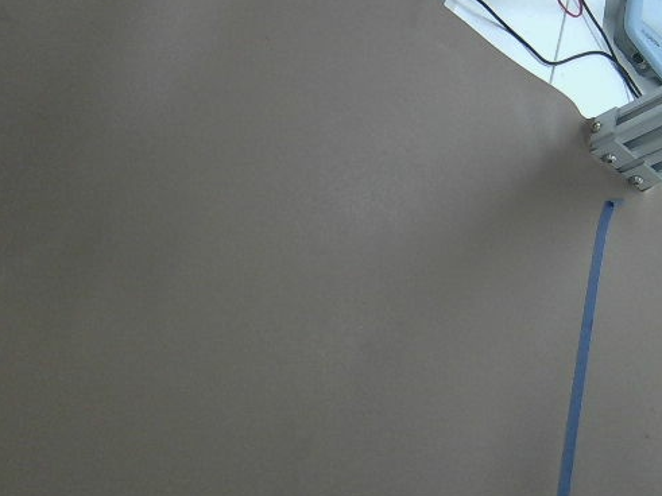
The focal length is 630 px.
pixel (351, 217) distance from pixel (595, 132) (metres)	0.238
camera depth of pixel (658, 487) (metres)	0.415
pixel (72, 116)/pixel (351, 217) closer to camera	pixel (72, 116)
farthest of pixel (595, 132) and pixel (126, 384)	pixel (595, 132)
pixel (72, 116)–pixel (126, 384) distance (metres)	0.124
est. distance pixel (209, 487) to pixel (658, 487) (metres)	0.316
